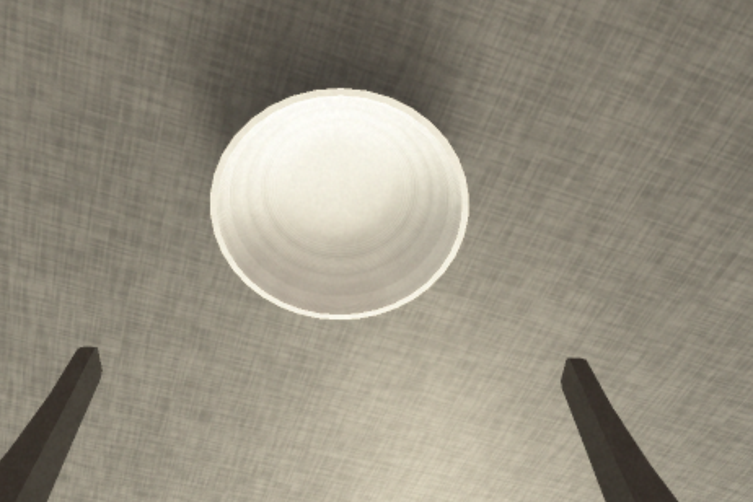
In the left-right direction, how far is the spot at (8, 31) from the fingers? The lateral offset of the spot at (8, 31) from the gripper fingertips is 141 millimetres to the left.
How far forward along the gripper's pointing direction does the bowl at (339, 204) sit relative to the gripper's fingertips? The forward distance from the fingertips along the tool axis to the bowl at (339, 204) is 182 millimetres.
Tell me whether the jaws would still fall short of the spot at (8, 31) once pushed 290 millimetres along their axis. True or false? False.
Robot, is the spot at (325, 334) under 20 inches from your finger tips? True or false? True.
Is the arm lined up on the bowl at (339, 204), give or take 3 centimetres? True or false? False.
